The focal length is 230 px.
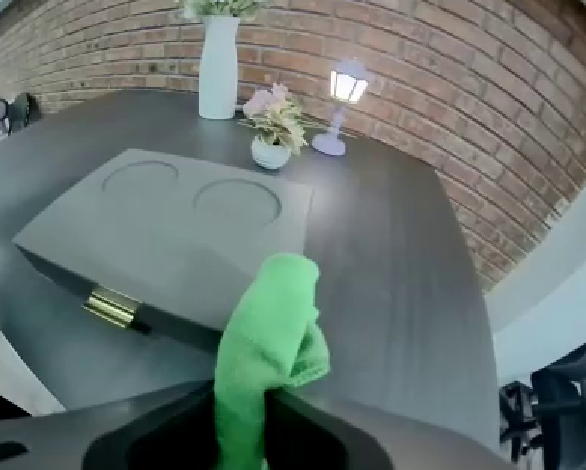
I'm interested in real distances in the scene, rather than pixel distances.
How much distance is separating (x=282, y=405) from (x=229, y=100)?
1.977 ft

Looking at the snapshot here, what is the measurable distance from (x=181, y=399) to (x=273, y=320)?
5.3cm

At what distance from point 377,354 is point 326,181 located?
0.279m

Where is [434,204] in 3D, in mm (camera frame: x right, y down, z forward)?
(291, -68, 455)

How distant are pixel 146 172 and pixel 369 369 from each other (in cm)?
28.6

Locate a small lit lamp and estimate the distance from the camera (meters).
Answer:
(347, 89), 0.404 meters

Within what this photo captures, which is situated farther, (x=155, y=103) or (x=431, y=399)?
(x=155, y=103)

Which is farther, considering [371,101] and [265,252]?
[371,101]

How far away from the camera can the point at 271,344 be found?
0.312 feet

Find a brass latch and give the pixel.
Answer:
(112,309)

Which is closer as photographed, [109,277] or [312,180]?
[109,277]

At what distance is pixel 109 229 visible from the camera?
5.65 inches

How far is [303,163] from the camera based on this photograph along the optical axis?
42.0cm

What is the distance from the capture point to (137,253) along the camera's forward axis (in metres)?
0.136

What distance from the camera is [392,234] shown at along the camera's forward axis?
0.324m

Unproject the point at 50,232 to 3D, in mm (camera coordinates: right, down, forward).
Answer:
(-196, -10, 124)

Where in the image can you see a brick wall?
[476, 21]

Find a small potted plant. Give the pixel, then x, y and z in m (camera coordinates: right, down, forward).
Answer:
(270,154), at (-0.032, -0.123, 0.345)

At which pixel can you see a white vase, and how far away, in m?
(219, 67), 0.448 m

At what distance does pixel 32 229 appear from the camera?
0.390 feet

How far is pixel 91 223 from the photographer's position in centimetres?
14.2

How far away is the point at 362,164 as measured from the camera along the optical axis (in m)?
0.488

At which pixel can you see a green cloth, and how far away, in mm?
(261, 383), 85 mm
